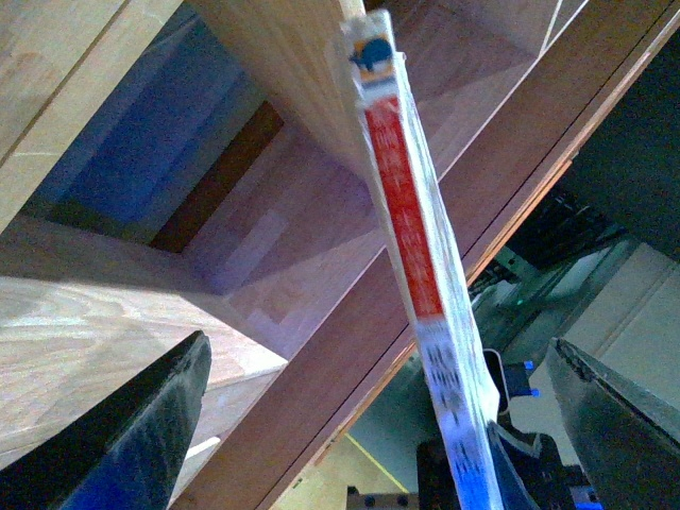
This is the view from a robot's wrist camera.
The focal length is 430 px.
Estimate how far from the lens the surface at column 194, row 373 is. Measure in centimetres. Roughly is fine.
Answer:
9 cm
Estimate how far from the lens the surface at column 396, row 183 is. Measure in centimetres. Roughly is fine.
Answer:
9 cm
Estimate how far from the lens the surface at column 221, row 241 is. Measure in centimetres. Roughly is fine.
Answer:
79 cm
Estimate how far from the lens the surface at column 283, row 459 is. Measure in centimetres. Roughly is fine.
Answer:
81 cm
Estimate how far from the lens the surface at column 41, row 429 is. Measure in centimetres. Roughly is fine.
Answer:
28 cm
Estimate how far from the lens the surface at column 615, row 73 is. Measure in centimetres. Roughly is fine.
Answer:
81 cm
